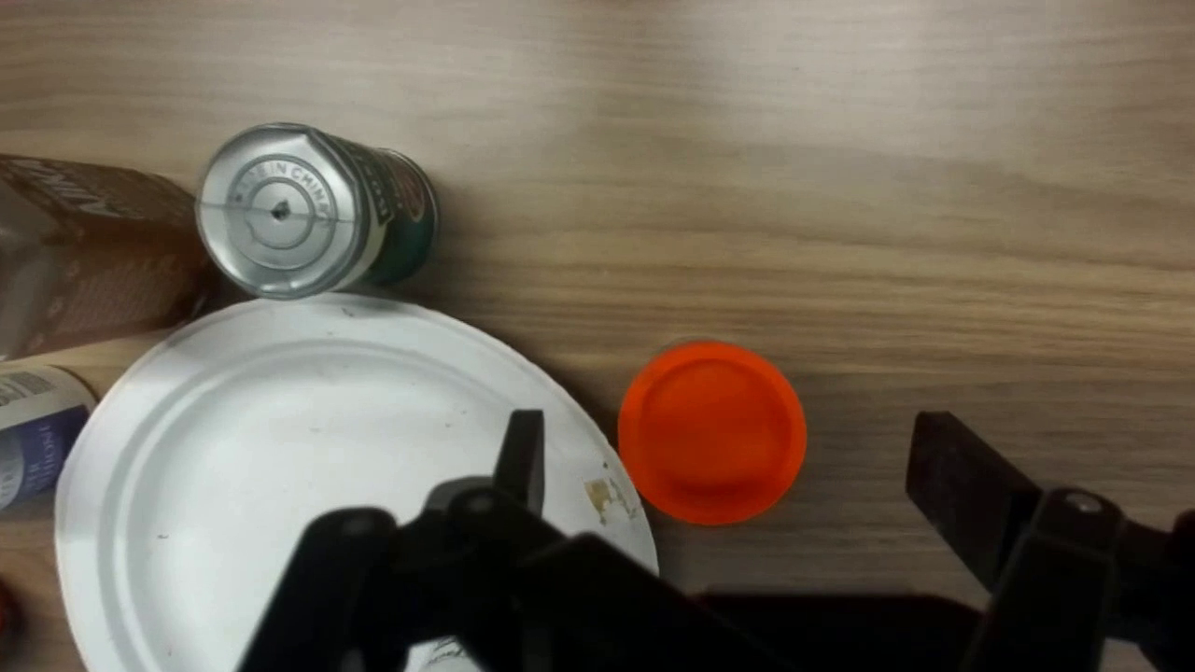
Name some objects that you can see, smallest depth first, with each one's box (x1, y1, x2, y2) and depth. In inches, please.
1. green silver can: [197, 123, 439, 300]; 6.9 in
2. orange round lid: [618, 342, 807, 525]; 7.4 in
3. purple white container: [0, 366, 95, 510]; 9.2 in
4. white paper plate: [56, 294, 656, 672]; 10.2 in

